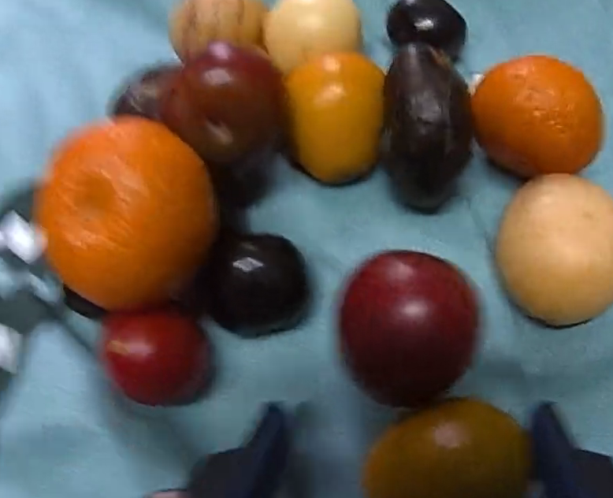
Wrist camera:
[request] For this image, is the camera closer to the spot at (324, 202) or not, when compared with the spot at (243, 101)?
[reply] No
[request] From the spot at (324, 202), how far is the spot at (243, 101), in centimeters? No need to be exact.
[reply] 5
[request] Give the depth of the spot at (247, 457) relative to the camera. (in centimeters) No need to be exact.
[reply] 9
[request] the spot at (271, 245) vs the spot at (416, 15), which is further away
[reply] spot at (416, 15)
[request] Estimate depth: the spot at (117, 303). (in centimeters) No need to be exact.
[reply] 11
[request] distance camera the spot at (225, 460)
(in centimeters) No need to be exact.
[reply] 9
